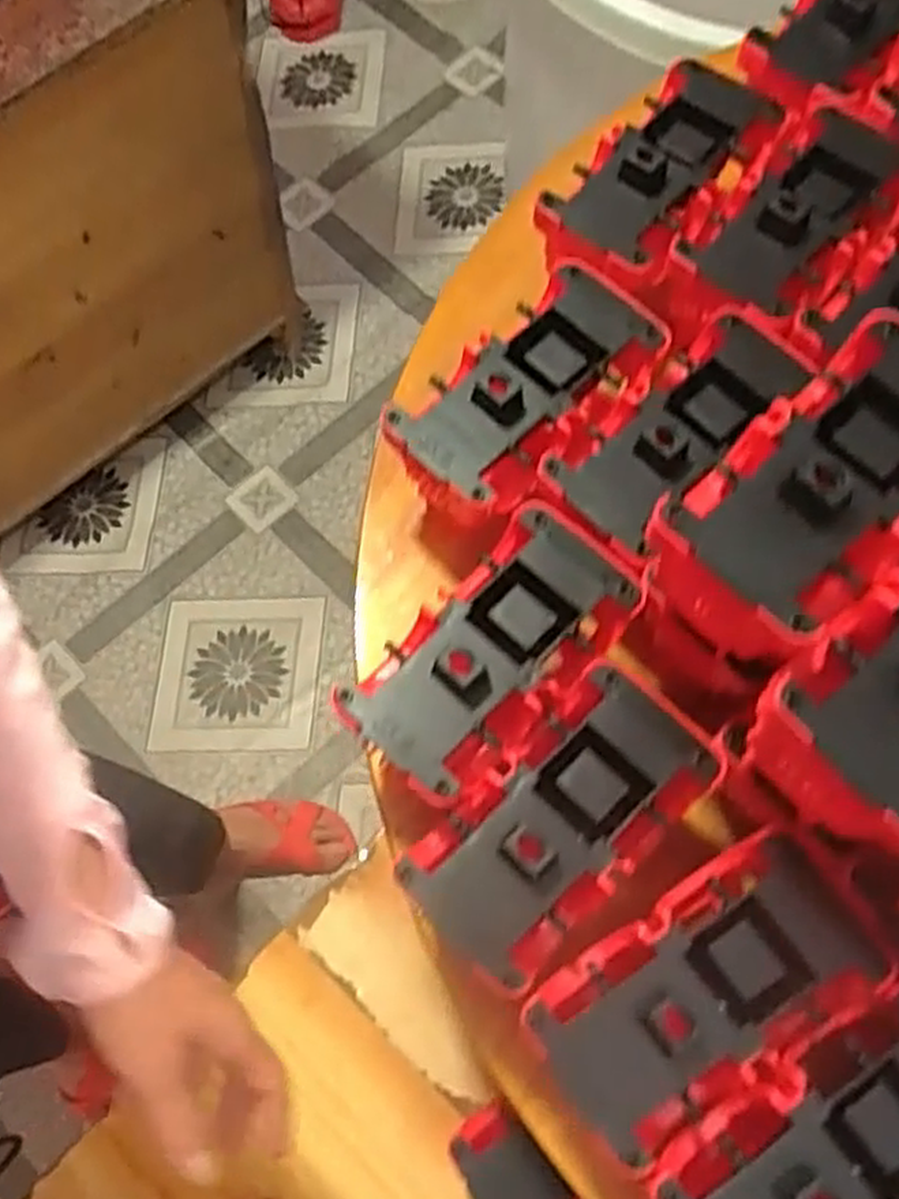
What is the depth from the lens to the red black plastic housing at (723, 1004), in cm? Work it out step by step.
Opposite edges: (564, 1098), (843, 894)
Physical span across the view: about 15.1 cm
Apparent span = sqrt((843 - 564)^2 + (1098 - 894)^2) = 346 px
Focal length: about 930 px
Depth = focal length * physical span / apparent span = 930 * 15.1 / 346 = 40.6 cm
